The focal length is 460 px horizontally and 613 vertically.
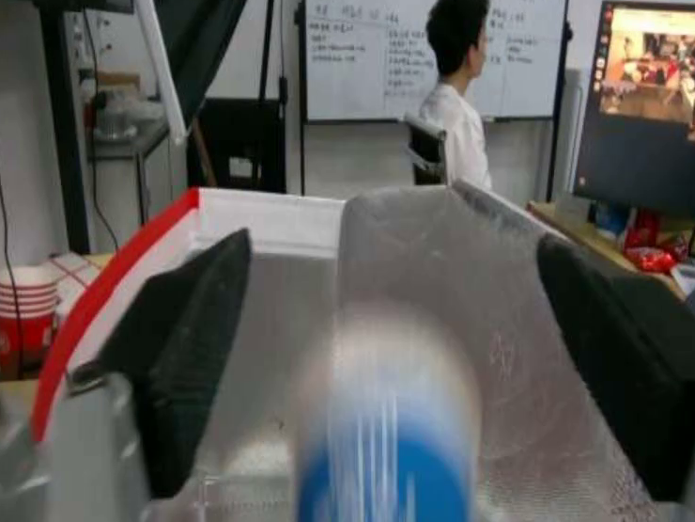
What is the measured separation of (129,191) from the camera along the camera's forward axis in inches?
64.54

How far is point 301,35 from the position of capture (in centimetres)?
246.2

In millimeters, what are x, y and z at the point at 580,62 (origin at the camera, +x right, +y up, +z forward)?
(1597, 1018, 3033)

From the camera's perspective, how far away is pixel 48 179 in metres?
1.15

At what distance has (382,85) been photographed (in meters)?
2.68

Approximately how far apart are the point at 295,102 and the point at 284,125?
143 mm

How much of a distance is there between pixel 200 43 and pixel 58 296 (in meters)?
0.56

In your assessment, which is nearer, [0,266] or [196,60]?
[0,266]

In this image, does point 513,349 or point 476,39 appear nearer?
point 513,349

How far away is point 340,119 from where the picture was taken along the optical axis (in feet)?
8.75

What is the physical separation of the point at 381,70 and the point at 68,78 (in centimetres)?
181.9

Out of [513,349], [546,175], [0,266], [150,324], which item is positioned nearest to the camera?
[150,324]

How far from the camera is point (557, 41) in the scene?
2.95 metres

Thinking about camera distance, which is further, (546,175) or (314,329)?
(546,175)

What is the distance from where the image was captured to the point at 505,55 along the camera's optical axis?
2873 mm

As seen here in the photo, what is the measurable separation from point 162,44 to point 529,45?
2.54 metres

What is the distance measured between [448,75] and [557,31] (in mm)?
1569

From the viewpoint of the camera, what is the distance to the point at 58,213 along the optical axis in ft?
4.00

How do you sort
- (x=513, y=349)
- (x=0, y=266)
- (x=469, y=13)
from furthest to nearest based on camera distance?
1. (x=469, y=13)
2. (x=0, y=266)
3. (x=513, y=349)

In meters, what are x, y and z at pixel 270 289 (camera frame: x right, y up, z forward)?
(-0.052, -0.014, 0.312)

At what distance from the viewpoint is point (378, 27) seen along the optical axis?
2582 mm

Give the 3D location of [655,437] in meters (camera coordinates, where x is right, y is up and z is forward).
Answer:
(0.060, -0.026, 0.088)

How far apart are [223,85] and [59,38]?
4.880 feet
